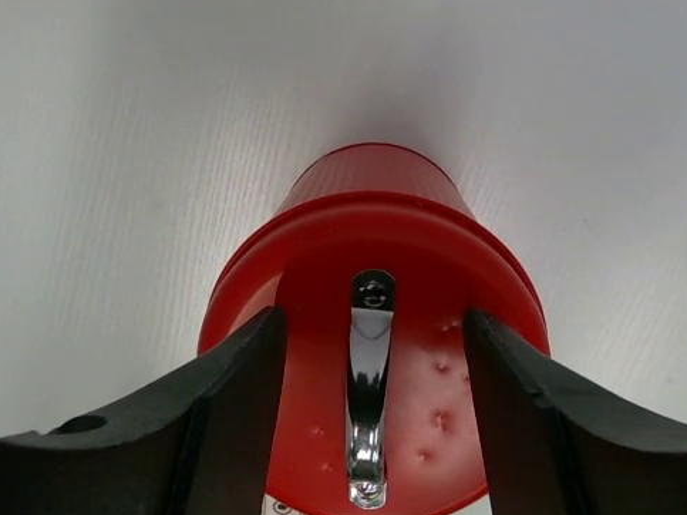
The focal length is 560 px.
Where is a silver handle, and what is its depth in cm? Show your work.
Pixel: (370, 381)
Edges: (347, 388), (385, 390)
Span in pixels = √((385 - 347)² + (390 - 388)²) = 38 px
Actual span ≈ 1.1 cm
Depth = focal length × actual span / span in pixels = 560 × 1.1 / 38 = 16.2 cm
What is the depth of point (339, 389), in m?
0.164
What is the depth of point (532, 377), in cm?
9.6
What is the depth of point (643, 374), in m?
0.340
